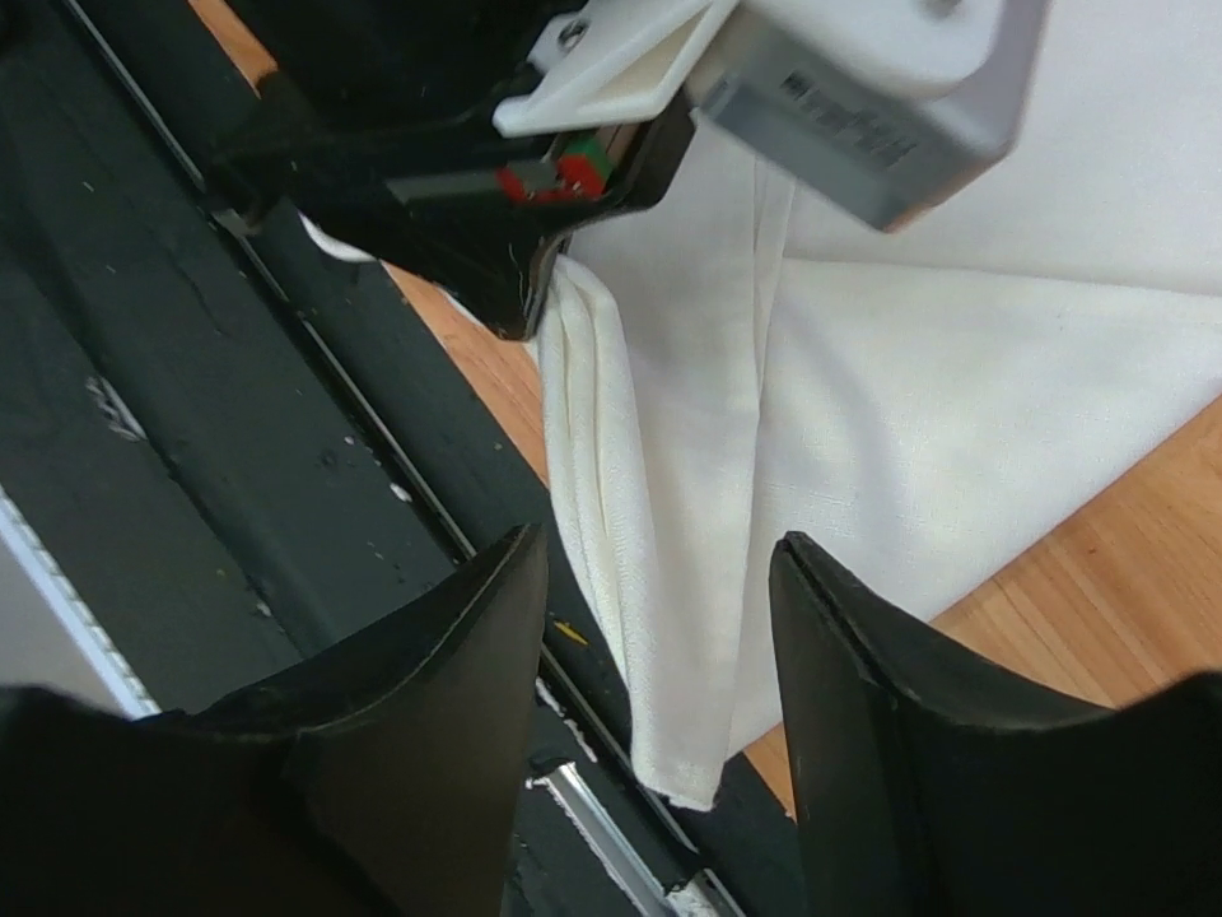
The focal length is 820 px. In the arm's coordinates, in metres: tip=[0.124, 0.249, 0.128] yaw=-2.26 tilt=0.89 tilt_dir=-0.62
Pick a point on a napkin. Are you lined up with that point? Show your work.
Napkin: pixel (924, 344)
Where the gripper would land if it went straight down: (690, 513)
Error right in the image ~ 0.073 m
Error up in the image ~ 0.052 m
Image right, in the arm's axes = (cos(yaw), sin(yaw)) = (cos(-2.26), sin(-2.26)) = (-0.636, -0.772)
Image up, in the arm's axes = (-sin(yaw), cos(yaw)) = (0.772, -0.636)
Move = error right * image right + error up * image up = 0.073 * (-0.636, -0.772) + 0.052 * (0.772, -0.636) = (-0.006, -0.089) m
Goal = tip + move = (0.124, 0.249) + (-0.006, -0.089) = (0.118, 0.160) m
Length of the move = sqrt((-0.006)**2 + (-0.089)**2) = 0.089 m
Lined up (within 0.02 m)? 0.089 >= 0.02, so no
